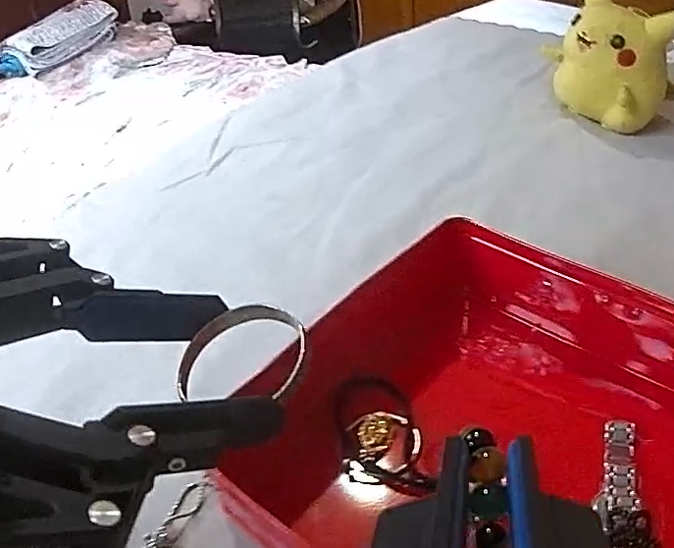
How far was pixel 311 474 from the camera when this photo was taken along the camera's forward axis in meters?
0.33

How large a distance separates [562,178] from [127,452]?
0.49 m

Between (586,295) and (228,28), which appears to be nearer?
(586,295)

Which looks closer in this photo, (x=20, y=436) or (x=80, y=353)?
(x=20, y=436)

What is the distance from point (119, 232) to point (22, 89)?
1768mm

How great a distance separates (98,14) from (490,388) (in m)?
2.30

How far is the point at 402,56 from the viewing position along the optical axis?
2.694 feet

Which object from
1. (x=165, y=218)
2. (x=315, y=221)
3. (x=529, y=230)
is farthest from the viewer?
(x=165, y=218)

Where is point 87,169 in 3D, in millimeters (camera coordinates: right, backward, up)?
(-671, -1484, 274)

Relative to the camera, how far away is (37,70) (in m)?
1.95

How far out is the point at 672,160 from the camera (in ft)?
1.76

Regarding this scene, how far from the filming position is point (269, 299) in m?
0.45

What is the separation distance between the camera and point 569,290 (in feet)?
1.14

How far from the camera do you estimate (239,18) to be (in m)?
2.42

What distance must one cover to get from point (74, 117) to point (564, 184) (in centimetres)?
169.6

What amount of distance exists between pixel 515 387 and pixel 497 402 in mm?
16

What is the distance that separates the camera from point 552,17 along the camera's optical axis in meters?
0.95

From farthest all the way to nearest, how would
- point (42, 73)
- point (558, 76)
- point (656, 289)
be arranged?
point (42, 73)
point (558, 76)
point (656, 289)

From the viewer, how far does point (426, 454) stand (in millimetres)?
326

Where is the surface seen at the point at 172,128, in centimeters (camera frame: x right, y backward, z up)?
(-45.8, -155.8, 38.8)

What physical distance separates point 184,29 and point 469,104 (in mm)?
2182

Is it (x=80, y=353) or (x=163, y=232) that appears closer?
(x=80, y=353)

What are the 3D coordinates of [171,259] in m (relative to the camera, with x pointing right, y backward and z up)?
(-0.144, -0.505, 0.013)
